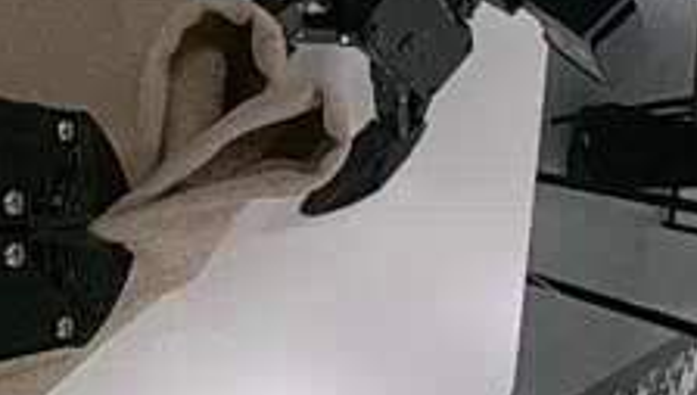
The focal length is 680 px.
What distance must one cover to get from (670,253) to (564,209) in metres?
0.995

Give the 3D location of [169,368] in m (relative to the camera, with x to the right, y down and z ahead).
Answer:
(-0.113, 0.108, 0.422)

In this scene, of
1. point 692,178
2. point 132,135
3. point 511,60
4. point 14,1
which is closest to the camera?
point 14,1

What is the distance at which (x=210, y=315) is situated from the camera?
436 millimetres

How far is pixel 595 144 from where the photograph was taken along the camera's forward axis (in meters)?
2.178

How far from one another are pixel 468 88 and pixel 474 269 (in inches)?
6.53

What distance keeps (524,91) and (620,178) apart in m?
1.662

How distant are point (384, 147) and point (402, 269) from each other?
0.162 metres

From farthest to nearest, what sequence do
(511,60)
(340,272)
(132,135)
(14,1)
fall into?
(511,60) > (340,272) > (132,135) > (14,1)

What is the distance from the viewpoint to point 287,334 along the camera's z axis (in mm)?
481

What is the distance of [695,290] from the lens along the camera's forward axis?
3.304 metres

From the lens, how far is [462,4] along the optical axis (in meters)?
0.383

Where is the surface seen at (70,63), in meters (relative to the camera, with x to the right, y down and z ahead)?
(-0.139, -0.067, 0.342)

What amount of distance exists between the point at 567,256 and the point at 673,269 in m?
0.961

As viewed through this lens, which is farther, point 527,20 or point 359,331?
point 527,20

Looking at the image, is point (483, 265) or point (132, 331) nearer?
point (132, 331)

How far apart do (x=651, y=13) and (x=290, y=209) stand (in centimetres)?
239.4

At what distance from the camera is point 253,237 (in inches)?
17.63

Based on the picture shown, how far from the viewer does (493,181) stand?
2.007 ft

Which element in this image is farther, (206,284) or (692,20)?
(692,20)

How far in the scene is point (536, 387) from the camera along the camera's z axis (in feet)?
7.987

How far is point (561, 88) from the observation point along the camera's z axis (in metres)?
2.164

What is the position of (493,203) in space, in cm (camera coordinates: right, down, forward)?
(13.2, 0.6, 61.8)
